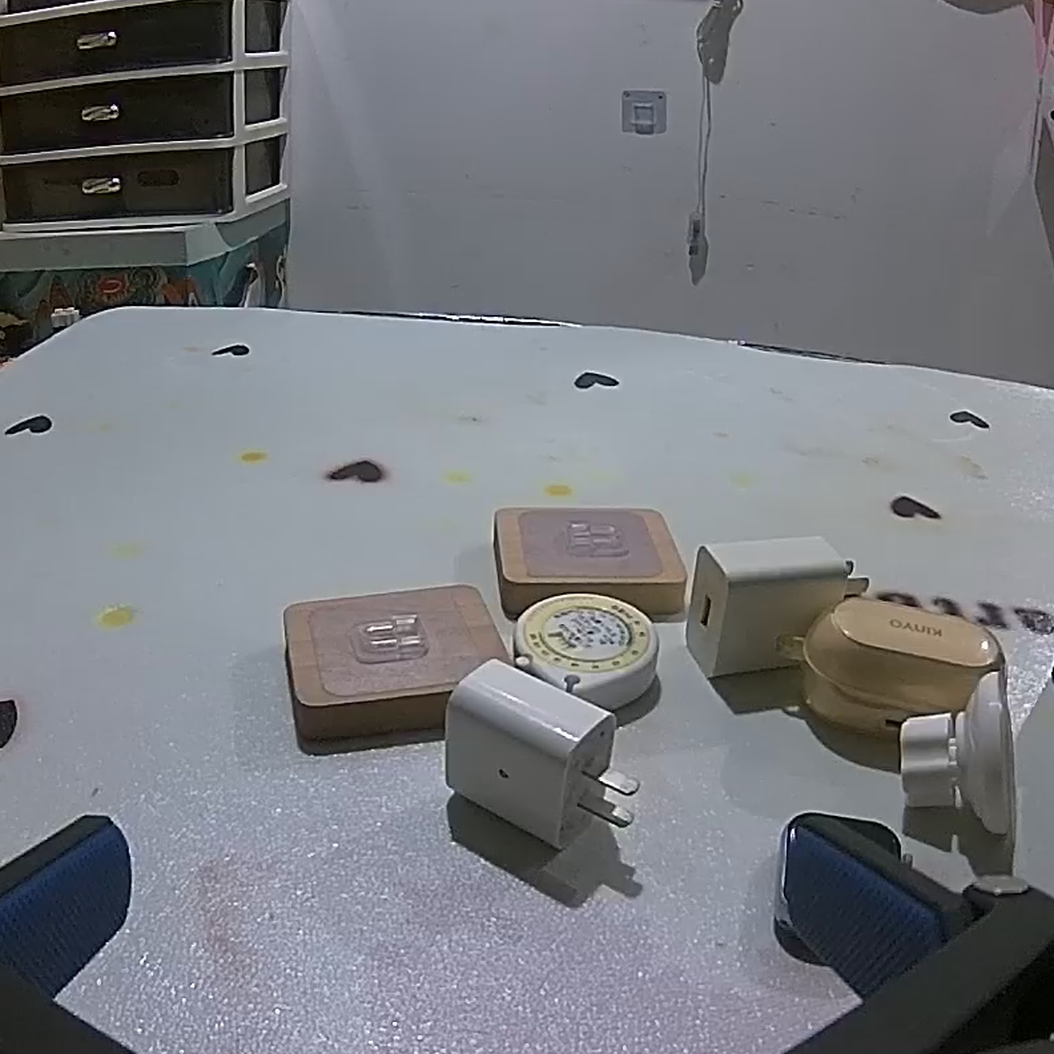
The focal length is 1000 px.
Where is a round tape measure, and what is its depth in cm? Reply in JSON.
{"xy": [583, 648], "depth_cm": 34.2}
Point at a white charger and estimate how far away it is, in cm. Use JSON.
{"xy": [765, 606], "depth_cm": 33.7}
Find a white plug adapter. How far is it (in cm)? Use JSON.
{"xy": [530, 749], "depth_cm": 26.8}
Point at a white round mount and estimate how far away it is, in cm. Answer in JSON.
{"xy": [964, 756], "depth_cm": 27.1}
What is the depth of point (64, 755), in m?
0.312
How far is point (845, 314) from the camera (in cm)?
119.0
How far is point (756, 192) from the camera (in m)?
1.141
